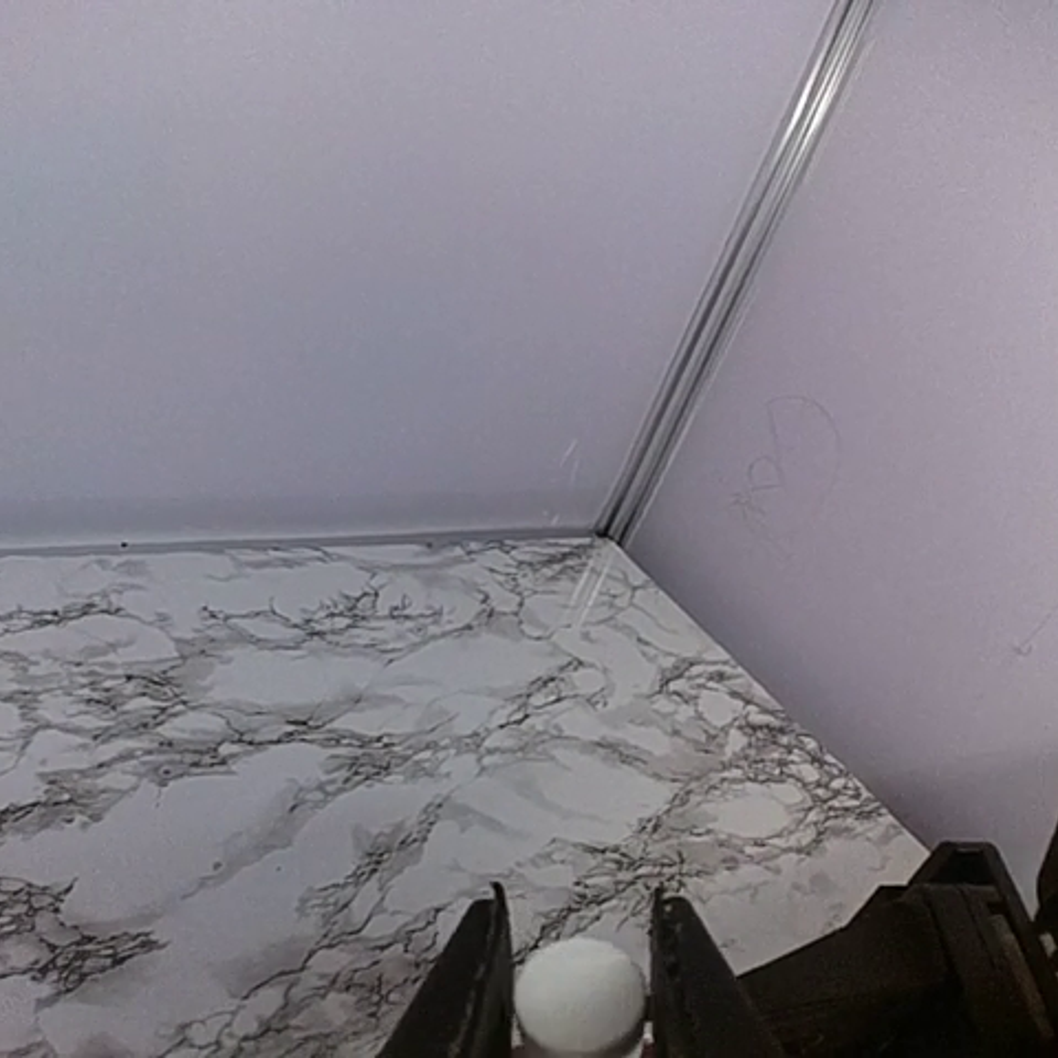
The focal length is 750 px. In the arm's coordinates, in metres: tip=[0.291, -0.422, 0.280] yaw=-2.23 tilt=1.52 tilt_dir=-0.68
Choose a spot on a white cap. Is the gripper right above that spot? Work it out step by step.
White cap: at (576, 990)
Going straight down, the gripper lands: below the image
Offset right in the image ~ -0.005 m
Offset up in the image ~ -0.015 m (measured in the arm's xy plane; from this camera angle, the point appears above the landing spot)
Image right, in the arm's axes = (cos(yaw), sin(yaw)) = (cos(-2.23), sin(-2.23)) = (-0.612, -0.790)
Image up, in the arm's axes = (-sin(yaw), cos(yaw)) = (0.790, -0.612)
Move = offset right * image right + offset up * image up = -0.005 * (-0.612, -0.790) + (-0.015) * (0.790, -0.612) = (-0.009, 0.013) m
Goal = tip + move = (0.291, -0.422) + (-0.009, 0.013) = (0.282, -0.409) m
Distance to move = sqrt((-0.009)**2 + 0.013**2) = 0.016 m
Lined up (within 0.02 m)? 0.016 < 0.02, so yes
